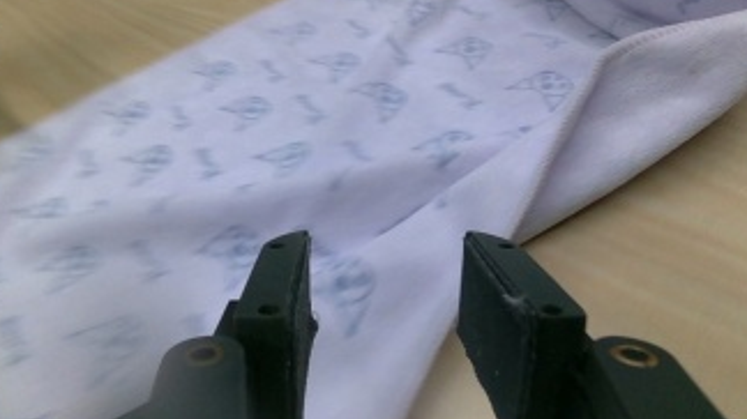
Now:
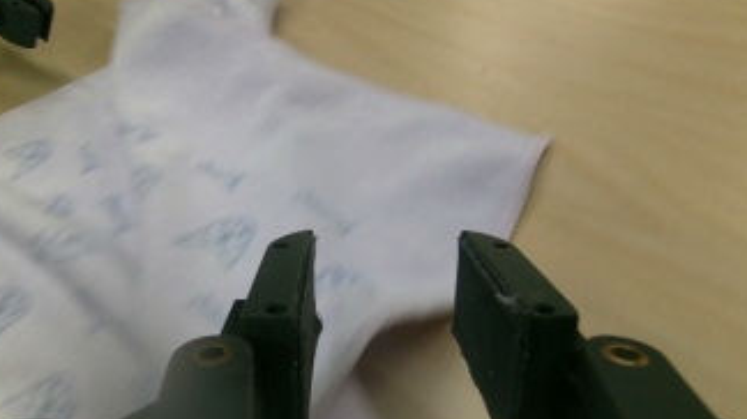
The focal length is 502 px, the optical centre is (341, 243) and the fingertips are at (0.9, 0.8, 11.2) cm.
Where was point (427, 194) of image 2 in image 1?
[444, 196]
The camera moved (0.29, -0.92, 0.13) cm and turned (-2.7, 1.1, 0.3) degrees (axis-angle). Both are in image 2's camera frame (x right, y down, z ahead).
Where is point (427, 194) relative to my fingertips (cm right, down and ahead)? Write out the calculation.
Same point in image 1: (444, 196)
Lens distortion: small
Corrected for the turn = (444, 196) rotated by (2.7, -1.1, -0.3) degrees = (434, 172)
Shift in y = 172 - 194 = -22 px
Pixels from centre = 172 - 243 = -71 px
Depth = (focal length * move down - pixels from centre * move ahead) / shift = (502 * (-0.92) - (-71) * 0.13) / (-22) = (-461.84 - (-9.23)) / (-22) = -452.61 / (-22) = 20.6 cm
Right of the camera = (x - centre x) * depth / focal length = (427 - 341) * 20.6 / 502 = 3.5 cm
Down from the camera = (y - centre y) * depth / focal length = (194 - 243) * 20.6 / 502 = -2.0 cm
Offset = (right, down, depth) - fingertips = (3.5, -2.0, 20.6) - (0.9, 0.8, 11.2) = (2.6, -2.8, 9.4) cm
Would closing now pinch that exact spot? no
